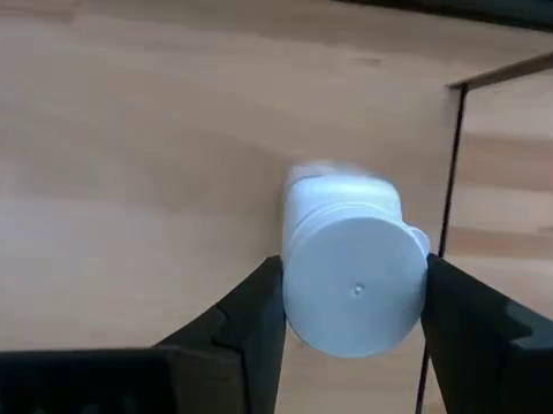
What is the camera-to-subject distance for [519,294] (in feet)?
0.703

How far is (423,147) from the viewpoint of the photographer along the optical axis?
8.01 inches

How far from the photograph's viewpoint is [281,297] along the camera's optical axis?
93 millimetres

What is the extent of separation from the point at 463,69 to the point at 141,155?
177mm

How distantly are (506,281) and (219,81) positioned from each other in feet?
0.659

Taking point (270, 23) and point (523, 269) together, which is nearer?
point (270, 23)

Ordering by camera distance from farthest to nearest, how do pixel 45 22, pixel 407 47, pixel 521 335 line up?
pixel 407 47 > pixel 45 22 > pixel 521 335

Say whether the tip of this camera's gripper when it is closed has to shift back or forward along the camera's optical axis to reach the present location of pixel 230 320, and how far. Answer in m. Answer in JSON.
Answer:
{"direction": "back", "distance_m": 0.039}

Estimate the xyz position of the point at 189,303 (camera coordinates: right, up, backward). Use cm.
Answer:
(-4.2, -4.7, -18.6)

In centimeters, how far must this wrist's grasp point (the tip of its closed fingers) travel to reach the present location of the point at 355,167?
10.2

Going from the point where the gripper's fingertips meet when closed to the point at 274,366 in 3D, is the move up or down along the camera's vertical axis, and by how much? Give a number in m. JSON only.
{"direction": "down", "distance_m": 0.019}

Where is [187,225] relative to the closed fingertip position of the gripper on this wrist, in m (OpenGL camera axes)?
(-0.064, 0.010, -0.074)

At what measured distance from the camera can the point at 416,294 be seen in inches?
3.53

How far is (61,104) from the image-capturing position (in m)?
0.176

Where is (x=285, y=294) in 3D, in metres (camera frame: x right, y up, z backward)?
(0.002, -0.022, -0.093)

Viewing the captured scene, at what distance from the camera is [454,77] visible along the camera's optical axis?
19.9cm

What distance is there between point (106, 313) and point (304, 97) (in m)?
0.143

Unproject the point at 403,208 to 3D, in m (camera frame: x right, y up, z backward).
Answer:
(0.073, -0.001, -0.207)

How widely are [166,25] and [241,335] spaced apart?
160 mm

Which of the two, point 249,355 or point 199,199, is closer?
point 249,355

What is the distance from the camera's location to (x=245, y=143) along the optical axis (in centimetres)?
18.4

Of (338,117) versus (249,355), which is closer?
(249,355)

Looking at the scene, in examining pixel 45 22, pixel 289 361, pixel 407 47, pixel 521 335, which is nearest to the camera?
pixel 521 335

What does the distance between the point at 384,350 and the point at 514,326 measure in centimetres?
4.0

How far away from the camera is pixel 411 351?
218mm

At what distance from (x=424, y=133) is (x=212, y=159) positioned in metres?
0.117

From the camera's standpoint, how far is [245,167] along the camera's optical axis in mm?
184
